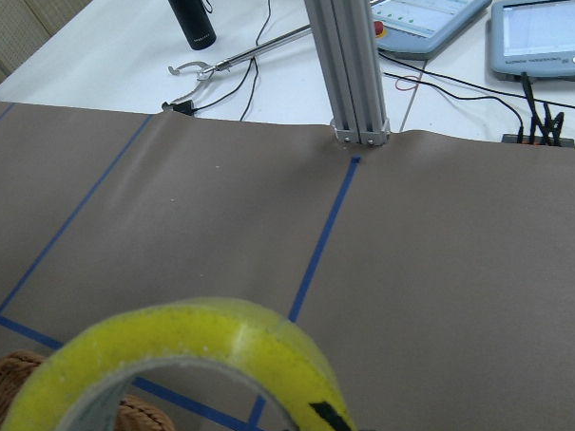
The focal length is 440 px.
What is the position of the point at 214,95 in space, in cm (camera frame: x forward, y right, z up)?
(95.9, -15.9, 26.2)

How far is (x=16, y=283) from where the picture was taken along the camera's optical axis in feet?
2.026

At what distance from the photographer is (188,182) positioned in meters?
0.647

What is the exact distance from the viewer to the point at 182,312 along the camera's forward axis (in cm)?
13.7

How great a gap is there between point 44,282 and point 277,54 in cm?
66.9

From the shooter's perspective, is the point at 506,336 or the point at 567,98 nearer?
the point at 506,336

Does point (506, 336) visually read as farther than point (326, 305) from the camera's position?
No

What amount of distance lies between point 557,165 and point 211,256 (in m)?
0.419

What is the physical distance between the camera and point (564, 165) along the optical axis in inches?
19.26

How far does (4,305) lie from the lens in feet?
1.965

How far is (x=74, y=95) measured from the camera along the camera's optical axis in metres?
1.132

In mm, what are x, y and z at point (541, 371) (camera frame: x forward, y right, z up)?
(372, 218, -134)

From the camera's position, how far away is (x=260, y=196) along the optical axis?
58.9 centimetres

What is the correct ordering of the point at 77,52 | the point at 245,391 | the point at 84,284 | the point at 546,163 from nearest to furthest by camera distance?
the point at 245,391 < the point at 546,163 < the point at 84,284 < the point at 77,52

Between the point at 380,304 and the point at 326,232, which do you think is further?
the point at 326,232

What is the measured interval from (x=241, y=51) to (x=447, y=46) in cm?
46.2

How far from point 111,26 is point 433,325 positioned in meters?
1.327

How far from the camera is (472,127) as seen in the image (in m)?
0.697

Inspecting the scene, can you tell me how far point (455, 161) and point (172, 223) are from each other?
37.8 centimetres

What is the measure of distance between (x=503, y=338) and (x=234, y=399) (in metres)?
0.261

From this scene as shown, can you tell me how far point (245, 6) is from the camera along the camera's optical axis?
3.841 feet

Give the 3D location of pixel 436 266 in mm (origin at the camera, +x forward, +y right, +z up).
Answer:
(459, 157, -53)

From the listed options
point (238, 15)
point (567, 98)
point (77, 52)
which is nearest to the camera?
point (567, 98)
